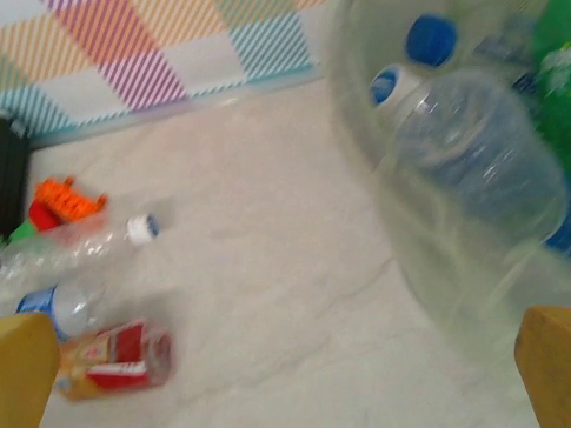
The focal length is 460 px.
**Question:** If I flick the white cap seen at 139,229 sideways toward whichever left-or-right border of the image is closest, does it go left or right?
1) right 2) left
**Answer:** 2)

**Question:** From the camera's perspective, if the gripper moves sideways to knock the white cap seen at 139,229 aside, is the gripper side closest to the white cap seen at 139,229 its right or left?
1) right 2) left
**Answer:** 2)

